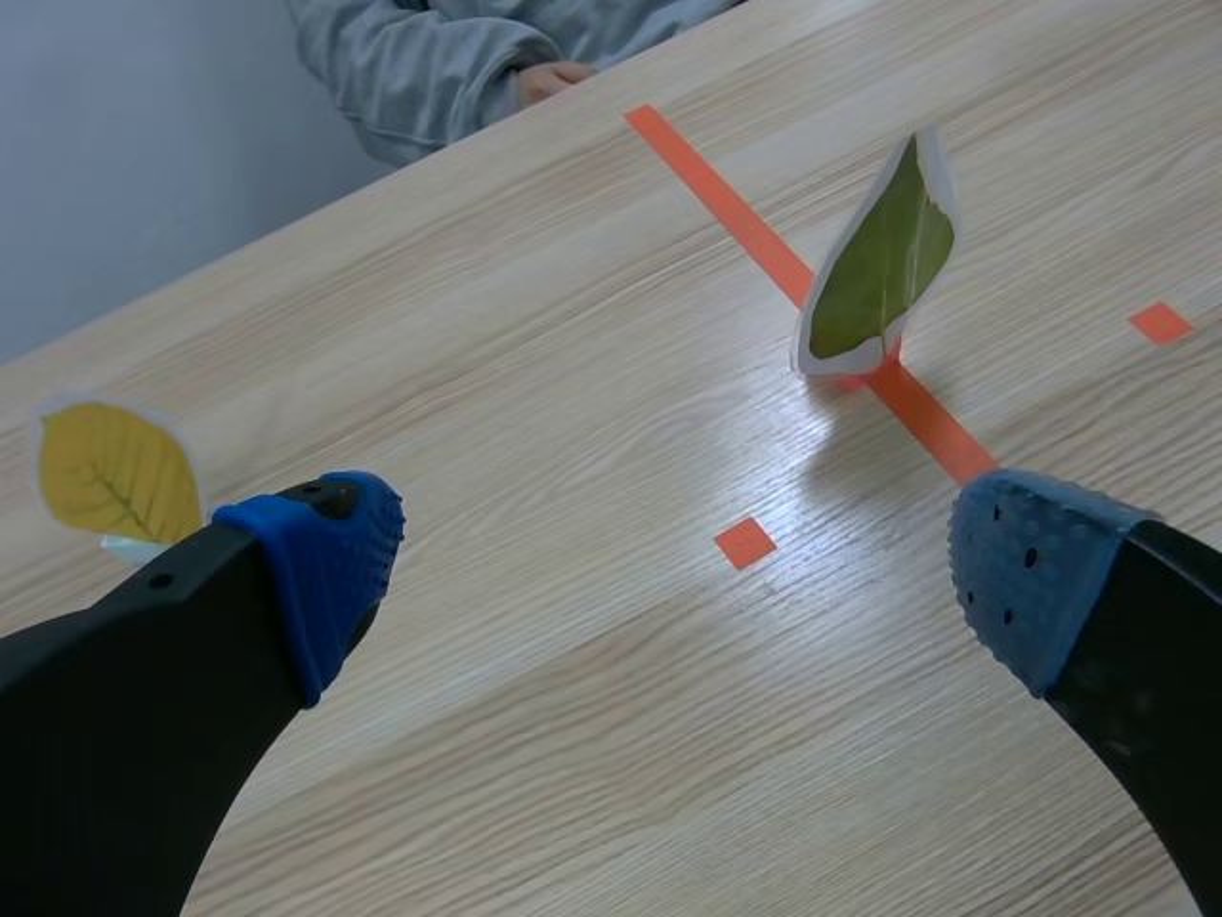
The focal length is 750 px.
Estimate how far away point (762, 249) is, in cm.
42.1
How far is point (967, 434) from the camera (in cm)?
33.3
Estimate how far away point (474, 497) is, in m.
0.38
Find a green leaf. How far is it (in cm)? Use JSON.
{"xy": [883, 256], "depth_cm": 29.3}
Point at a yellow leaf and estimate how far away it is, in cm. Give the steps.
Pixel: (121, 476)
Edges: (120, 405), (120, 537)
Size in pixels = 537 - 405 = 132 px
Actual size: about 6.1 cm
Distance from the camera = focal length * actual size / size in pixels = 750 * 6.1 / 132 = 34.7 cm
